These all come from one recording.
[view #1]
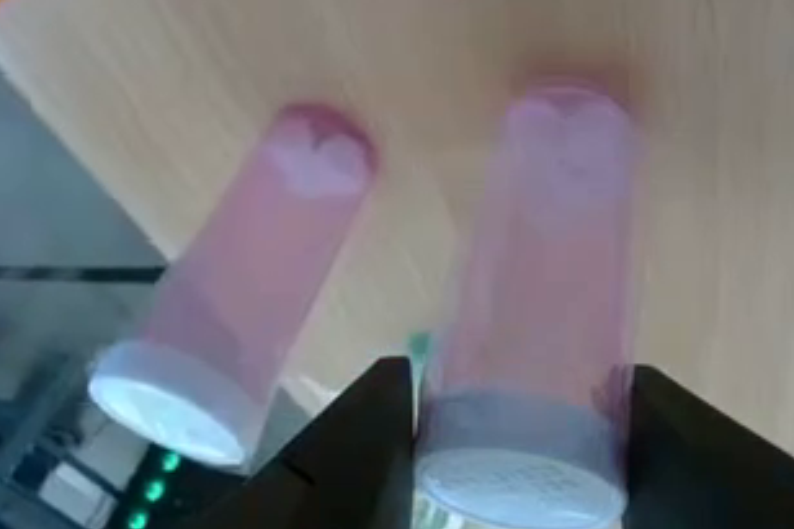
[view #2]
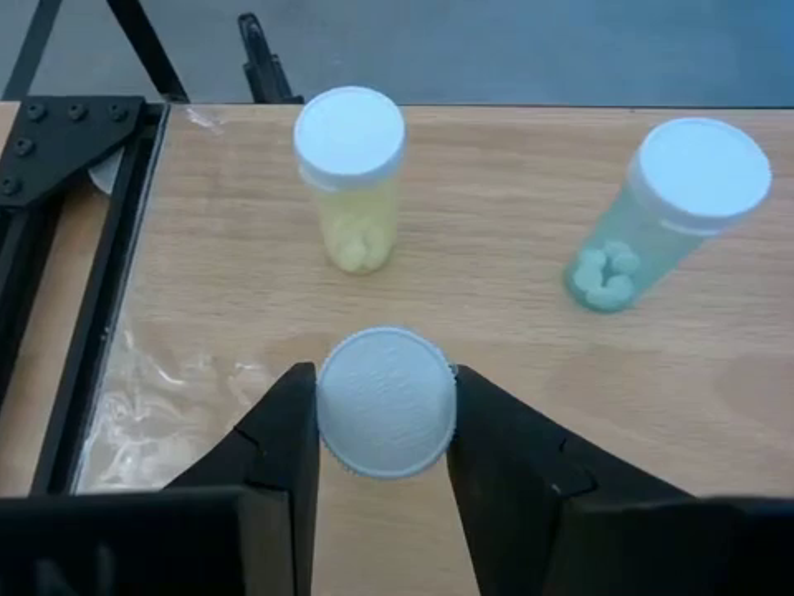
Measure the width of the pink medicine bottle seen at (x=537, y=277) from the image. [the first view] Roughly 0.8 inches.
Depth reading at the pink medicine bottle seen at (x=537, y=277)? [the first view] Close to 4.0 inches.
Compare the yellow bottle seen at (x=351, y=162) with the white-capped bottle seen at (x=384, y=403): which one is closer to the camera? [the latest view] The white-capped bottle.
